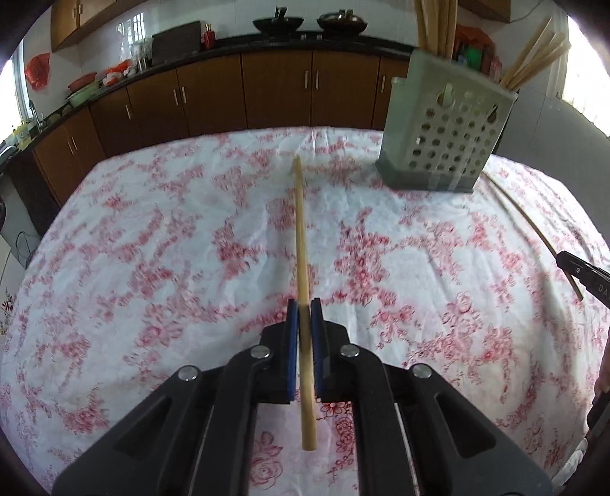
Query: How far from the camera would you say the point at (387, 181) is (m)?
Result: I'd estimate 0.225 m.
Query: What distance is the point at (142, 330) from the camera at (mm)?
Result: 125 mm.
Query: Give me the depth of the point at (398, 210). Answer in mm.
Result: About 202 mm.
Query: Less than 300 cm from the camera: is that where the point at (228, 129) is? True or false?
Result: true
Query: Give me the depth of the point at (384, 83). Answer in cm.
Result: Roughly 104.0 cm from the viewpoint.
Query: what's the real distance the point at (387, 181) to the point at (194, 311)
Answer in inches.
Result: Straight line: 8.3 in.
